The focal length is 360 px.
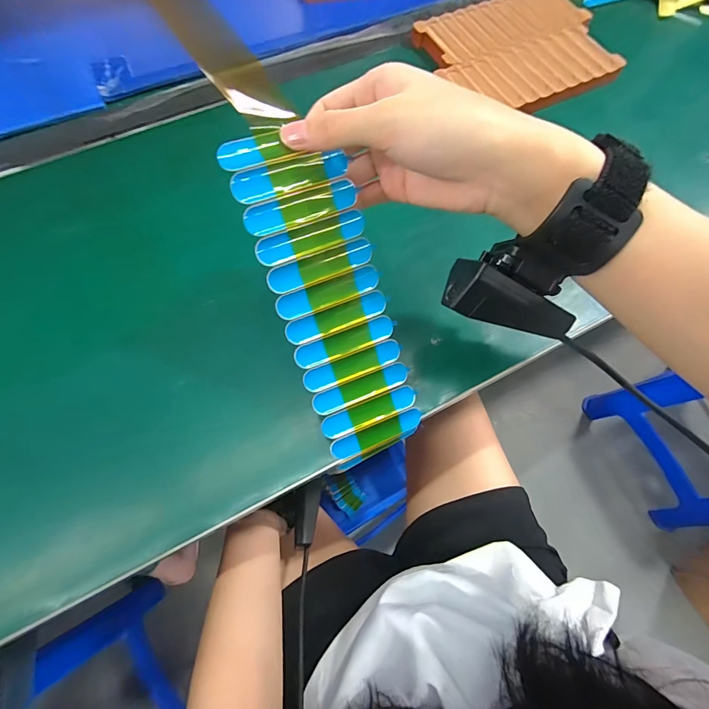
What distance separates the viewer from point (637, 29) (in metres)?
0.410

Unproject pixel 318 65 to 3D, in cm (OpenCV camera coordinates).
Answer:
(-3.6, -29.4, 37.2)

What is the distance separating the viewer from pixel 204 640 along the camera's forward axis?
27.5 cm

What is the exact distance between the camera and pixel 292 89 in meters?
0.357

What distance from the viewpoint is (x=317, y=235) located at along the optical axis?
0.649 feet

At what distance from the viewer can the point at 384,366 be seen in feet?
0.753

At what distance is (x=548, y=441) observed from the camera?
95.0 centimetres

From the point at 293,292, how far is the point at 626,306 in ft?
0.571

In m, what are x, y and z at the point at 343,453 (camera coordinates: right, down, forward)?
(-0.007, 0.062, 0.229)

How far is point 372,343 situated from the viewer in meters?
0.225

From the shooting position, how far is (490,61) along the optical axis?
361 millimetres

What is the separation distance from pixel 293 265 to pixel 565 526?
1003 millimetres

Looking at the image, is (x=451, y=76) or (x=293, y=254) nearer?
(x=293, y=254)

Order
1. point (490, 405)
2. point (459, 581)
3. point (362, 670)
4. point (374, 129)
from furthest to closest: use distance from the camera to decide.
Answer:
1. point (490, 405)
2. point (459, 581)
3. point (362, 670)
4. point (374, 129)

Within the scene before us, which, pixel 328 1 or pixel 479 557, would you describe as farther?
pixel 328 1

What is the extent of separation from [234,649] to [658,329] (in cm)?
34.0

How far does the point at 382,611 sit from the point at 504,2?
0.630 metres

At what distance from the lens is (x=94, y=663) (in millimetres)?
897

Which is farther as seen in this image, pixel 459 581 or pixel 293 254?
pixel 459 581

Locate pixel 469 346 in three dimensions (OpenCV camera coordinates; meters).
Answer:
(0.083, -0.006, 0.263)

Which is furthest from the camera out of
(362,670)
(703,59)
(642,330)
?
(703,59)

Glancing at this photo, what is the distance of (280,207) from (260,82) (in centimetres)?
26.2
